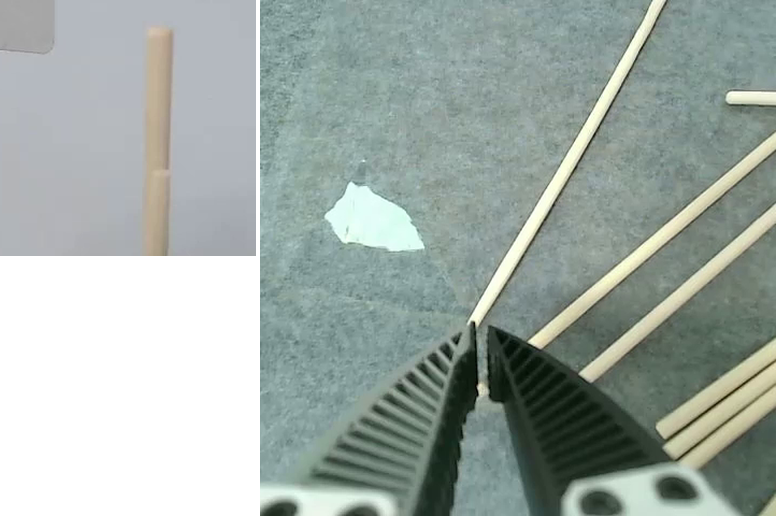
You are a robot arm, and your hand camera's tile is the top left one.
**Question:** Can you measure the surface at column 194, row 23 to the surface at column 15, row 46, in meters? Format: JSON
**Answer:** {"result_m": 0.122}

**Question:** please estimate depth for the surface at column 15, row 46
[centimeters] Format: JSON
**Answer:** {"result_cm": 34.3}

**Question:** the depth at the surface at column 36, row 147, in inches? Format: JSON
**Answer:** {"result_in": 14.5}

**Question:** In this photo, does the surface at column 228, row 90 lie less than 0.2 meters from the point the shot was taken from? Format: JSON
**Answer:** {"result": false}

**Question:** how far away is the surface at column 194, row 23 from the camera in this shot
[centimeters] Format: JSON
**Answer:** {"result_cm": 35.3}

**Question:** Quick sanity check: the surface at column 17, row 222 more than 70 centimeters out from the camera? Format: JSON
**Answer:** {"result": false}

